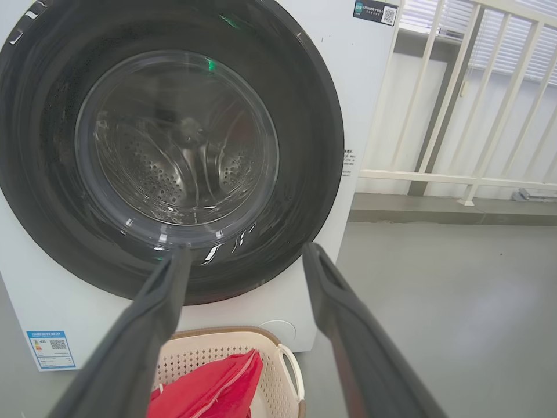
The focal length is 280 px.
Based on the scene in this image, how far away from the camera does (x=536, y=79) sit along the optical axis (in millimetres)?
1654

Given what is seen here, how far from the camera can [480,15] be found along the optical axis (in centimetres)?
143.6

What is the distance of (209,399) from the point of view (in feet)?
1.45

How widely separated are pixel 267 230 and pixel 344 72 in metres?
0.27

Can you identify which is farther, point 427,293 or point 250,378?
point 427,293

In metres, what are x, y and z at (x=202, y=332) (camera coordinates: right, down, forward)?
(-0.152, 0.248, 0.545)

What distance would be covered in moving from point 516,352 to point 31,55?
1.26 metres

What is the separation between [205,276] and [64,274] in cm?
24.5

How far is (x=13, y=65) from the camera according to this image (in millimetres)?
312

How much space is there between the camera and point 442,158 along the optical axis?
182.6cm

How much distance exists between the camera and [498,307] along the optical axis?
1.01 meters

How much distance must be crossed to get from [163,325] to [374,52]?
484 millimetres

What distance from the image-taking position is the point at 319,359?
698 millimetres

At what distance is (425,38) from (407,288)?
1225 millimetres

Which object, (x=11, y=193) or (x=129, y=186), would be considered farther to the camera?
(x=129, y=186)

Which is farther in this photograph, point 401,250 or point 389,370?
point 401,250

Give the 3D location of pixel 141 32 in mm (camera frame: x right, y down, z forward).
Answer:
(-169, -218, 342)

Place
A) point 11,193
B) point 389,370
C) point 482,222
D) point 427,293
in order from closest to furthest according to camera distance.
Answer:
point 389,370 < point 11,193 < point 427,293 < point 482,222

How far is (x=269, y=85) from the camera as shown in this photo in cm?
40.0

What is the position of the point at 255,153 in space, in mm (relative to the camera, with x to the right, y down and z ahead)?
(-39, -91, 477)

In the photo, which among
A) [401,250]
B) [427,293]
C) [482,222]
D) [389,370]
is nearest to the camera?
[389,370]

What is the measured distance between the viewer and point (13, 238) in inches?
16.12
